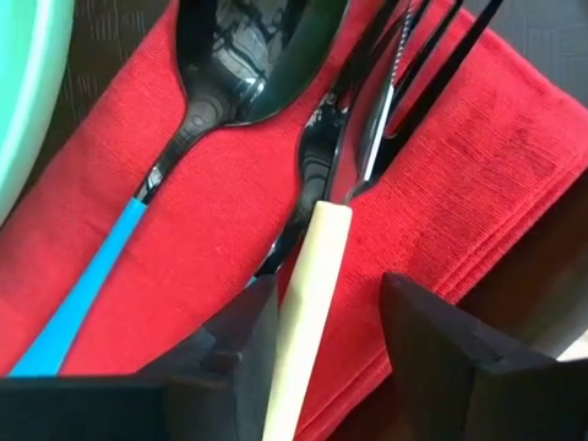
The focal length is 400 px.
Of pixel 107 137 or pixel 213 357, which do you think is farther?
pixel 107 137

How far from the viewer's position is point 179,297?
0.117 metres

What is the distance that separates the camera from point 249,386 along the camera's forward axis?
0.219 feet

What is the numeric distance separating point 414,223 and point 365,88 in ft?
0.126

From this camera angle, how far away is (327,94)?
10.8 centimetres

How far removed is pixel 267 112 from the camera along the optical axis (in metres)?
0.108

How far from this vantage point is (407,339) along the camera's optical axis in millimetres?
84

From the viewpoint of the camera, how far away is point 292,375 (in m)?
0.098

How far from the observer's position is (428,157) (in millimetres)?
107

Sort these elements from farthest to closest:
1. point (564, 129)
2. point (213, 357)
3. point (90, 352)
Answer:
1. point (90, 352)
2. point (564, 129)
3. point (213, 357)

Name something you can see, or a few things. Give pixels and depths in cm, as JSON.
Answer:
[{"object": "cream-handled fork", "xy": [301, 294], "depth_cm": 9.9}, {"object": "red napkin", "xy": [197, 210], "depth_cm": 11.4}, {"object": "blue-handled spoon", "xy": [87, 294], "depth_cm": 11.6}]

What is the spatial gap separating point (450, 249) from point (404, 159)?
27 millimetres

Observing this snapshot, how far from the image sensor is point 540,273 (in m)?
0.107

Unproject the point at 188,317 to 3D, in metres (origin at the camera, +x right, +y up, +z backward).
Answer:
(-0.032, -0.029, -0.117)

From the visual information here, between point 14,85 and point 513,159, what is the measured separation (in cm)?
13.8

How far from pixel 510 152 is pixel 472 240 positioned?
25 millimetres

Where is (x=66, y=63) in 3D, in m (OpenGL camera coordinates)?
(-0.066, 0.046, -0.114)

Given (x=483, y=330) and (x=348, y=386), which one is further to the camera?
(x=348, y=386)
